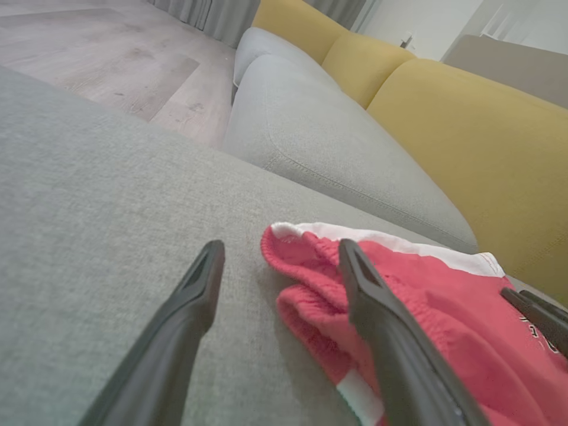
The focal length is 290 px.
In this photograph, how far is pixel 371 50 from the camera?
165.9 cm

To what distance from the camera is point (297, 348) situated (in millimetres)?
130

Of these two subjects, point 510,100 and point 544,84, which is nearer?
point 510,100

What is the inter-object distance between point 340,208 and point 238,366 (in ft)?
0.721

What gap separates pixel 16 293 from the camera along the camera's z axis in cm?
9.4

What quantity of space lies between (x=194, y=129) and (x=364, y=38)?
1410 millimetres

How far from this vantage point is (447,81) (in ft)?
3.441

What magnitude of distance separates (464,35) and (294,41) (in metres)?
1.350

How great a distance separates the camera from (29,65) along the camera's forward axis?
0.927 m

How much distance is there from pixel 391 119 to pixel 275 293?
4.215ft

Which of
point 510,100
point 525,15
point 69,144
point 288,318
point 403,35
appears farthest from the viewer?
point 403,35

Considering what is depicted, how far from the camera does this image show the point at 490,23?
149.9 centimetres

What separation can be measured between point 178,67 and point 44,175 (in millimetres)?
1811

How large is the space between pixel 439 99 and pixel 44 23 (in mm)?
1697

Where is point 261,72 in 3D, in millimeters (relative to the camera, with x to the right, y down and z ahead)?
(-76, -466, 977)

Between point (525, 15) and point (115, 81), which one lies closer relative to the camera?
point (115, 81)

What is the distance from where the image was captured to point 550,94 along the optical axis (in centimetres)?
100.5

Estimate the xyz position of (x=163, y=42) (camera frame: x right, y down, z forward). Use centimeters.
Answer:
(-79.9, -113.4, 193.0)

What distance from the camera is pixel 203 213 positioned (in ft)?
0.573

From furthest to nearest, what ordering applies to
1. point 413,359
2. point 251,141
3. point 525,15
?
point 525,15
point 251,141
point 413,359

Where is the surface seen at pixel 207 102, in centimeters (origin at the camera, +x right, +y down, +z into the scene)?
(-38.3, -55.4, 146.2)

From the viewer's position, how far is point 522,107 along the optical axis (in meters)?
0.762

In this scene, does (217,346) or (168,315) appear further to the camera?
(217,346)
